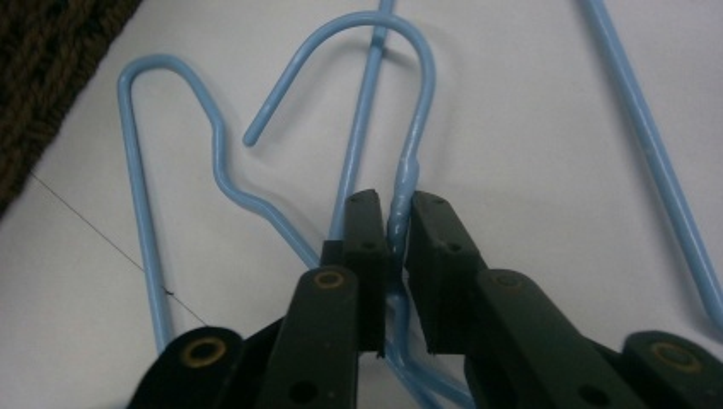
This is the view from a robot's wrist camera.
Operator: What depth would a depth sensor at the camera report for the spot at pixel column 295, row 273? Reply in plain English.
Robot: From the viewpoint of this photo, the spot at pixel column 295, row 273 is 12 centimetres away.
Operator: For this image, determine the depth of the spot at pixel column 173, row 241. Reply in plain English.
Robot: In camera coordinates, the spot at pixel column 173, row 241 has a depth of 13 centimetres.
Operator: Which is nearer to us in this shot, the spot at pixel column 623, row 23 or the spot at pixel column 331, row 19? Reply in plain English.
Robot: Comparing the spot at pixel column 623, row 23 and the spot at pixel column 331, row 19, the smaller distance from the camera belongs to the spot at pixel column 623, row 23.
Operator: Depth of the spot at pixel column 502, row 297 from the viewer? Reply in plain English.
Robot: The spot at pixel column 502, row 297 lies at roughly 6 centimetres from the camera.
Operator: Has the spot at pixel column 190, row 115 got more than 20 centimetres of space between it and the camera?
Robot: No.
Operator: what is distance of the spot at pixel column 173, row 31 to the camera
Reply in plain English.
Robot: Along the camera's viewing axis, the spot at pixel column 173, row 31 is 15 centimetres out.
